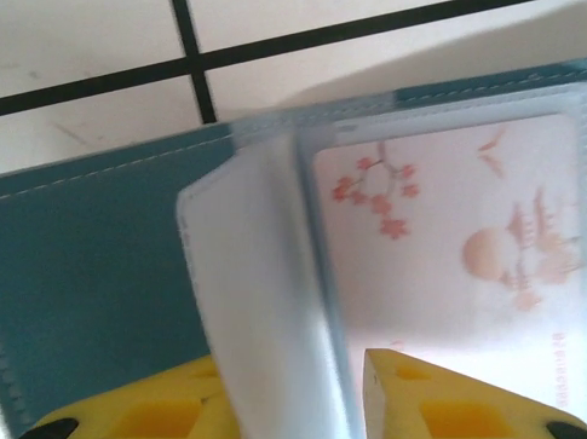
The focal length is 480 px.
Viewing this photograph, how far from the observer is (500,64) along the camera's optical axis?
0.115 m

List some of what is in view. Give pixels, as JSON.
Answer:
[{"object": "frosted sleeve page", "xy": [266, 290]}]

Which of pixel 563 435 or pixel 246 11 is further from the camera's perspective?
pixel 246 11

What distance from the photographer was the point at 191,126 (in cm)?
11.5

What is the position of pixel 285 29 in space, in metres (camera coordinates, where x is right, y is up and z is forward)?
(-0.002, 0.044, 0.110)

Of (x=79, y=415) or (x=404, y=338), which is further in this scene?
(x=404, y=338)

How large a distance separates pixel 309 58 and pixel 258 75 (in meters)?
0.013

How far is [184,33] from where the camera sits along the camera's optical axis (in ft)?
0.358

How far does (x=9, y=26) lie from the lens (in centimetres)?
10.7

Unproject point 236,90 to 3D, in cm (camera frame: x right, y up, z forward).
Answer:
(-1.4, 3.1, 11.3)

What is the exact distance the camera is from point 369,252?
0.359 feet

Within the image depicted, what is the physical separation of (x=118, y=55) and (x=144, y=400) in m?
0.077

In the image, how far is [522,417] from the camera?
0.065 metres

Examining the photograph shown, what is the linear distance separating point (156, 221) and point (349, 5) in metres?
0.066

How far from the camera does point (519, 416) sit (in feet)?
0.215

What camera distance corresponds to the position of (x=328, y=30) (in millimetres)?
111
